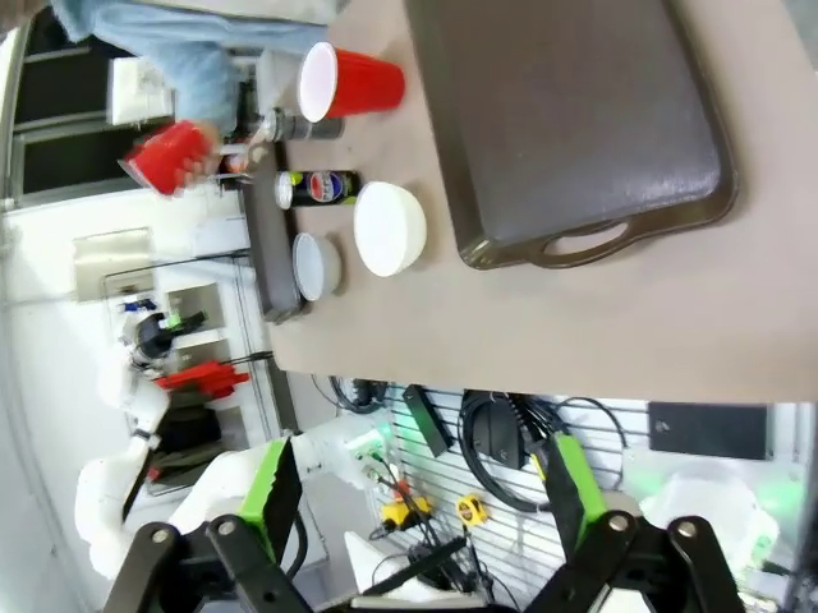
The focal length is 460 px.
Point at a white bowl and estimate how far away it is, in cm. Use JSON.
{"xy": [390, 220], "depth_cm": 53.4}
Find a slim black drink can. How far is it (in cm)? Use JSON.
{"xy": [311, 188], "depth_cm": 59.9}
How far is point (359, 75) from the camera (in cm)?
47.7
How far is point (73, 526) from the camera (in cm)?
285.6
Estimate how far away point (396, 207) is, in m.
0.522
